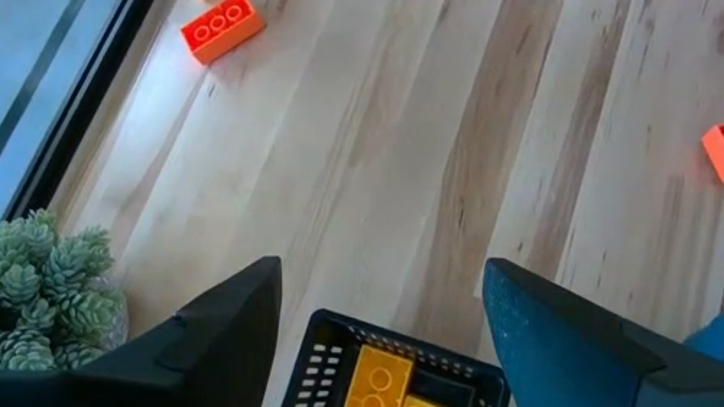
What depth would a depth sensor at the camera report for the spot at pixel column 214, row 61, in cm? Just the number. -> 40.8
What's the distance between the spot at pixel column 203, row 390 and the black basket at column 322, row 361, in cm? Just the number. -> 23.5
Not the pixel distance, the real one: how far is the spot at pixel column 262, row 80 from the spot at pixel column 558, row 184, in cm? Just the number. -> 24.5
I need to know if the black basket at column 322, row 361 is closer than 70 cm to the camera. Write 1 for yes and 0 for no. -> 1
